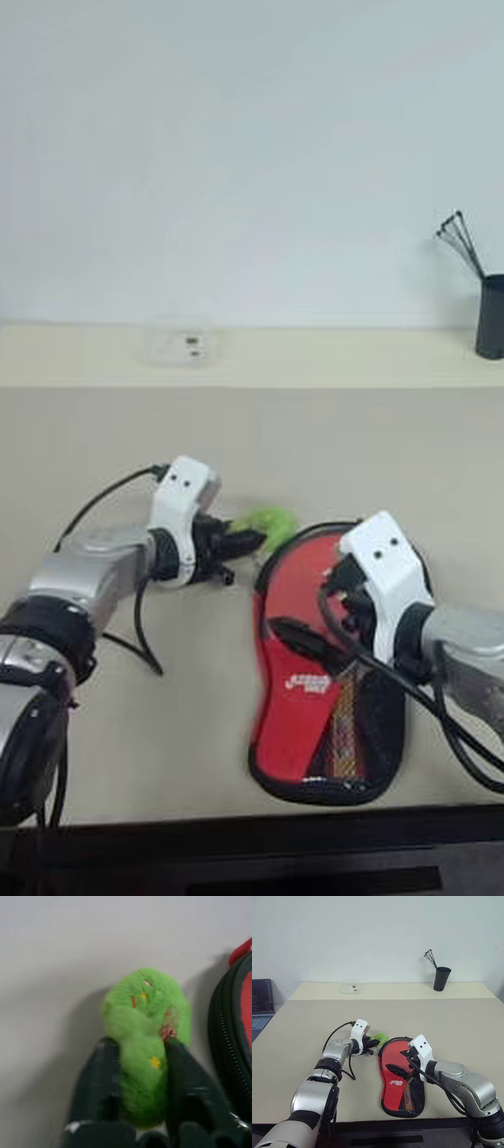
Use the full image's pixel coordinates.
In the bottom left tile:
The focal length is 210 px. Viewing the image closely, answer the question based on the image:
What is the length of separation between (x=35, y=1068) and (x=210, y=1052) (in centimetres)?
10.1

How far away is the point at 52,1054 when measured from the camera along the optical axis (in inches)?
4.24

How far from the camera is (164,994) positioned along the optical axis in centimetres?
10.3

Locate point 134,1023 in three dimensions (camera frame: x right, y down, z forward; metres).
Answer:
(0.003, 0.001, 0.085)

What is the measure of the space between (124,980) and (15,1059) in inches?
2.70

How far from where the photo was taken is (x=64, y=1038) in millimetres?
114

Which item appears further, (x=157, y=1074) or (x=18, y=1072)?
(x=18, y=1072)

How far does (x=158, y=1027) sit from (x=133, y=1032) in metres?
0.02

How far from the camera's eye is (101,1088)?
0.06m

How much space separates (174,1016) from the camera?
0.10m

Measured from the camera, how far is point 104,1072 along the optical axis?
66mm

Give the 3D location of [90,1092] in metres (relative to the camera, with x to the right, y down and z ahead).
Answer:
(-0.010, 0.021, 0.060)

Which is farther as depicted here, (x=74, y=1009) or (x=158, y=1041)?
(x=74, y=1009)

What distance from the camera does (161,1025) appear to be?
94mm

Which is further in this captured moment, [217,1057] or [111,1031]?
[217,1057]

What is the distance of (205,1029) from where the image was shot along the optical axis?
0.14 m

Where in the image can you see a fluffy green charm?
[145, 1016]
